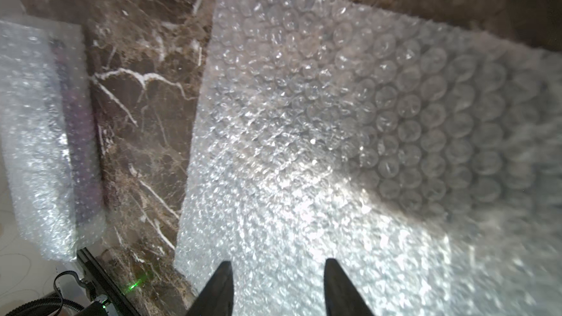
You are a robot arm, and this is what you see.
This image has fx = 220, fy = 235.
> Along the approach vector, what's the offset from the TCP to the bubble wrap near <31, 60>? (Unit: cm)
14.4 cm
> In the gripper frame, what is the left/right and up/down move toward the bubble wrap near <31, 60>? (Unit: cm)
Left: 22.5 cm, then up: 6.7 cm
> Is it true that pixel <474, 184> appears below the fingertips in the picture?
No
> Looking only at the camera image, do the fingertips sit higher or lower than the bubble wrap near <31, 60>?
Lower
